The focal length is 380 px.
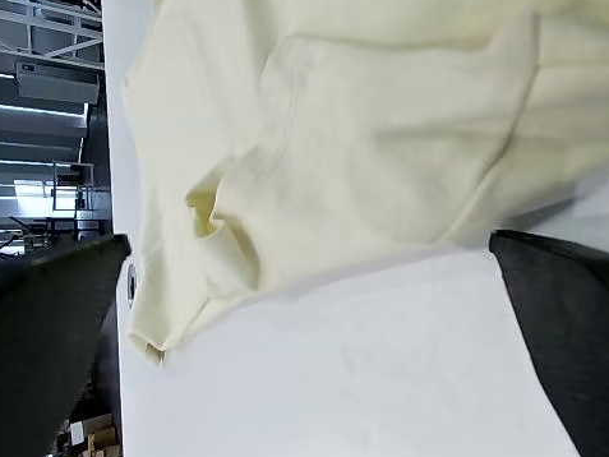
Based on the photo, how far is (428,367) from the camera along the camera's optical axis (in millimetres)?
110

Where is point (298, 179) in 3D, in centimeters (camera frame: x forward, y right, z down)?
(14.9, -0.2, -1.9)

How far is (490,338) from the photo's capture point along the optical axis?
0.094 metres

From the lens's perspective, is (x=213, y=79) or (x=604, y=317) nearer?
(x=604, y=317)

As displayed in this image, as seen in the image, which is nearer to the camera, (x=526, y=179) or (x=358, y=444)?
(x=526, y=179)

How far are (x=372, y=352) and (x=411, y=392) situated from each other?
1.9 centimetres

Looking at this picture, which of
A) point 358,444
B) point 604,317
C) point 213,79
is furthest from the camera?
point 213,79

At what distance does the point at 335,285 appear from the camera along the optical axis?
140 mm

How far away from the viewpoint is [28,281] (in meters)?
0.067

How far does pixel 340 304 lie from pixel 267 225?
1.68 inches

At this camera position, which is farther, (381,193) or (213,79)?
(213,79)

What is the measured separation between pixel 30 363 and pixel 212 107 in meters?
0.203

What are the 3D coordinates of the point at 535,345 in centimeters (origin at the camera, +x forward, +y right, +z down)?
(7.2, 4.5, 2.3)

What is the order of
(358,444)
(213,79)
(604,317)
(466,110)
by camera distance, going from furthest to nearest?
(213,79), (358,444), (466,110), (604,317)

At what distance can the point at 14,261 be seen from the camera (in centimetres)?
7.1

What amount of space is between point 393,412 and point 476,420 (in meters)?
0.031

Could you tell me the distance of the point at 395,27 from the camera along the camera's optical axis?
0.107 m

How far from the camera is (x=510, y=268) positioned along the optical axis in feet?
0.251

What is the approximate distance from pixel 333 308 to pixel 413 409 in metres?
0.046

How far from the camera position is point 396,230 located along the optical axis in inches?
4.26

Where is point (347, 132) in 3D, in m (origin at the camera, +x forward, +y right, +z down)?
(0.119, 0.014, -0.030)

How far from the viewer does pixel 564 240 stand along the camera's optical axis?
7.4 cm

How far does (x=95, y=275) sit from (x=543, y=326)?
3.59 inches
